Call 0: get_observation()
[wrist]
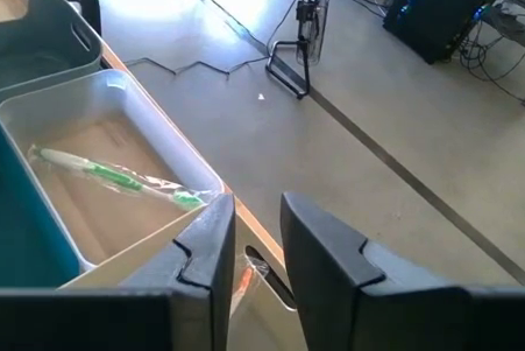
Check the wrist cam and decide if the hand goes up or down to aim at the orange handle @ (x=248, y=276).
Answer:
In the wrist camera frame, the gripper points at the orange handle @ (x=248, y=276) by going down.
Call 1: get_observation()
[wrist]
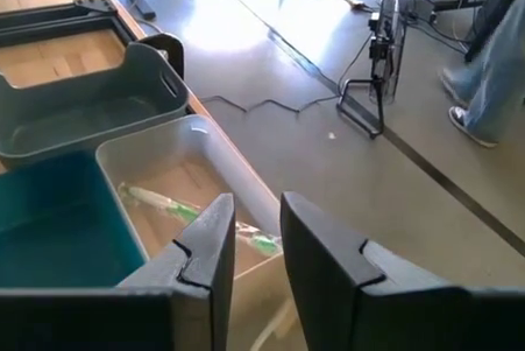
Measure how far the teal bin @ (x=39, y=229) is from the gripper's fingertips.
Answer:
From the end effector fingertips to the teal bin @ (x=39, y=229) it is 33.2 centimeters.
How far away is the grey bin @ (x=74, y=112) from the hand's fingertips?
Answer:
The straight-line distance between the gripper tips and the grey bin @ (x=74, y=112) is 42.7 centimeters.
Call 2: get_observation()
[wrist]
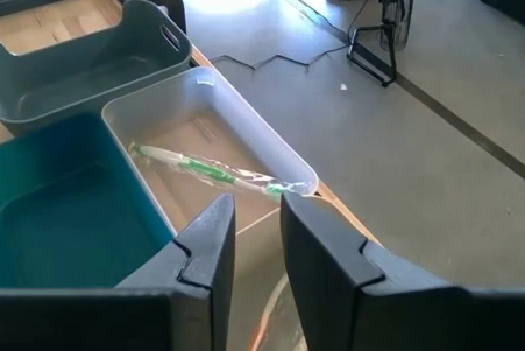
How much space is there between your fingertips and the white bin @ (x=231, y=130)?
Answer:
Measured at the fingertips, my distance to the white bin @ (x=231, y=130) is 30.1 centimeters.
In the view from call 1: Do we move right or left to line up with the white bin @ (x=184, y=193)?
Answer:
For alignment with the white bin @ (x=184, y=193), the direction of travel is left.
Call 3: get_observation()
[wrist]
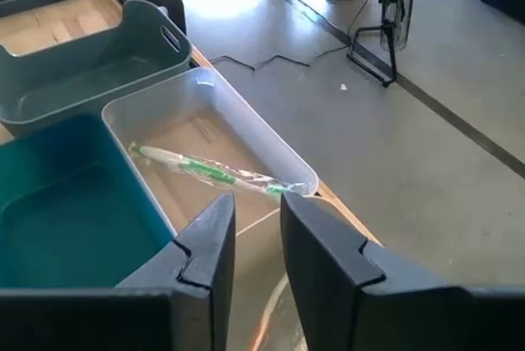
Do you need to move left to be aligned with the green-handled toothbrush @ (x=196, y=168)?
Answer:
yes
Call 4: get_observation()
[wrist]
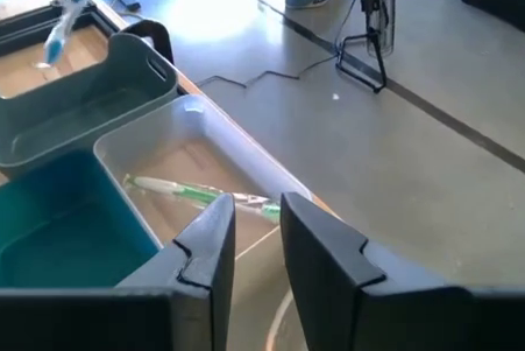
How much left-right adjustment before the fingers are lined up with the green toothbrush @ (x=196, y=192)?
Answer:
To line the gripper up with the green toothbrush @ (x=196, y=192), it needs to move 4.2 centimeters left.
